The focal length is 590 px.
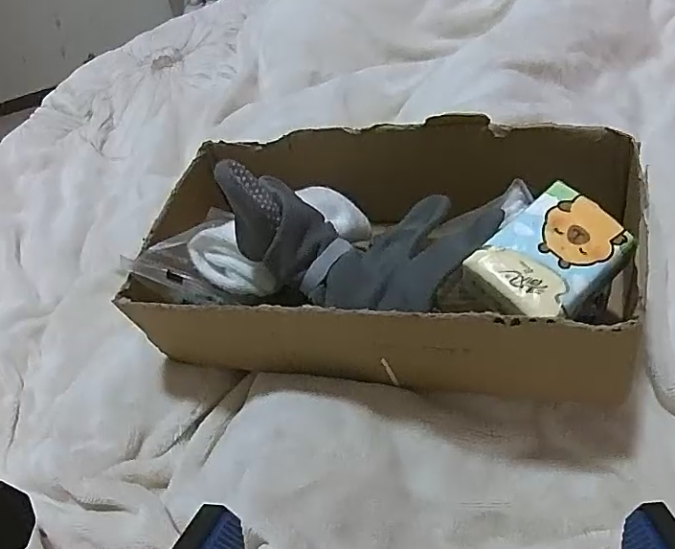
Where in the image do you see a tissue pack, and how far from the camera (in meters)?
(552, 265), 0.231 meters

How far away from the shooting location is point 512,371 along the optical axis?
24.6cm

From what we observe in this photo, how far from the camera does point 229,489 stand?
249mm

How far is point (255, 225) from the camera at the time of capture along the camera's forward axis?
27.9 cm

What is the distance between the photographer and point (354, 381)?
0.925 ft

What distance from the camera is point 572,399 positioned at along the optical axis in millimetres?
254

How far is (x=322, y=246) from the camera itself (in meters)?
0.282

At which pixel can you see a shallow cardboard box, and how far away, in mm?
(403, 345), 249 mm

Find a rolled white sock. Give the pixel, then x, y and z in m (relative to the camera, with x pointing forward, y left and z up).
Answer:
(227,256), at (0.291, 0.055, 0.010)

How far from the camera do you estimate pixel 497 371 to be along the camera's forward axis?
0.817 ft

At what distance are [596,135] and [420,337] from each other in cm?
14.8

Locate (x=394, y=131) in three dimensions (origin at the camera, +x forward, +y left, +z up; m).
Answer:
(0.327, -0.031, 0.081)

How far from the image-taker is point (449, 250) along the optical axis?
252 mm

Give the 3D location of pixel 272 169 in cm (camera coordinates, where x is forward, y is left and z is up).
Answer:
(36.8, 4.2, 6.7)

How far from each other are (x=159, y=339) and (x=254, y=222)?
0.078 metres
